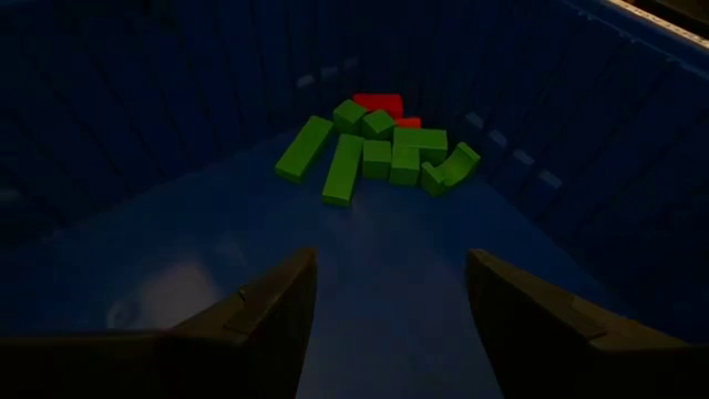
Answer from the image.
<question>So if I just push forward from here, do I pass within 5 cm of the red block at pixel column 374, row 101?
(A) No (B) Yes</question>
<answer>(B) Yes</answer>
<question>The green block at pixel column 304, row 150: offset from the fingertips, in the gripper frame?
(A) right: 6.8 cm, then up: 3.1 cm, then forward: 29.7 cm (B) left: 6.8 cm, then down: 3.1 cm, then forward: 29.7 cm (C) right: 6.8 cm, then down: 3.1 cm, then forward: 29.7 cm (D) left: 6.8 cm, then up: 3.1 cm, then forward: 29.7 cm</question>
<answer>(B) left: 6.8 cm, then down: 3.1 cm, then forward: 29.7 cm</answer>
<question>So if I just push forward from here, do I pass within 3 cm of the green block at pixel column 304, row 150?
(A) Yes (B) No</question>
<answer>(B) No</answer>
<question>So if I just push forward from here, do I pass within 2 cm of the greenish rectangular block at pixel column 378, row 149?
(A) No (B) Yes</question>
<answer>(A) No</answer>
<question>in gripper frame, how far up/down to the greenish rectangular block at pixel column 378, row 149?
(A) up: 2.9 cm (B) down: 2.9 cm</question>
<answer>(B) down: 2.9 cm</answer>
